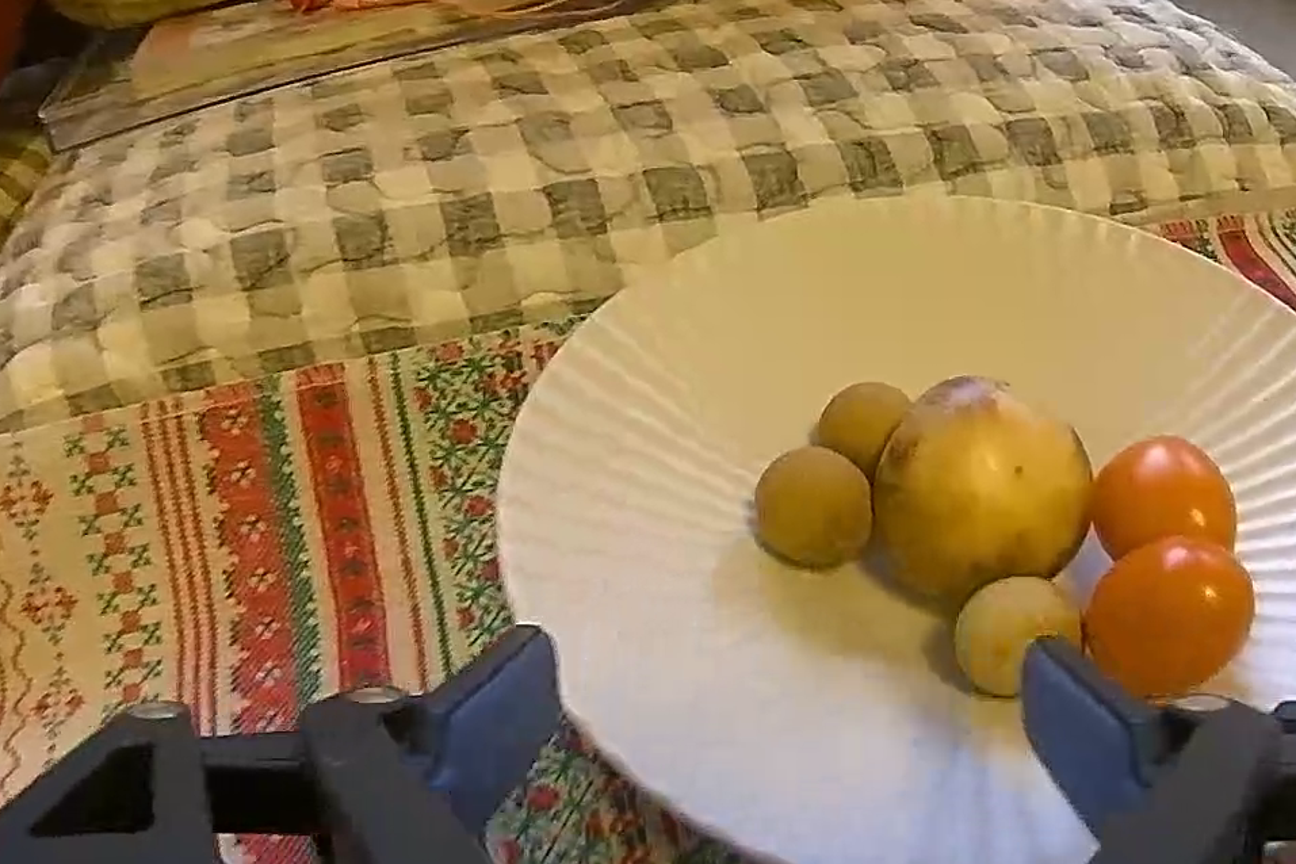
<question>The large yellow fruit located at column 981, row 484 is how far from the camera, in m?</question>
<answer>Approx. 0.21 metres.</answer>
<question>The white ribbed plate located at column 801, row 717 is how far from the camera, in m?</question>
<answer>Approx. 0.19 metres.</answer>
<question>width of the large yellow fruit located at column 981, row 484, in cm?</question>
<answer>Approx. 5 centimetres.</answer>
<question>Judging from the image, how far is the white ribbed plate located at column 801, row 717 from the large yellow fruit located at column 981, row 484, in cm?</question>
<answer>Approx. 6 centimetres.</answer>
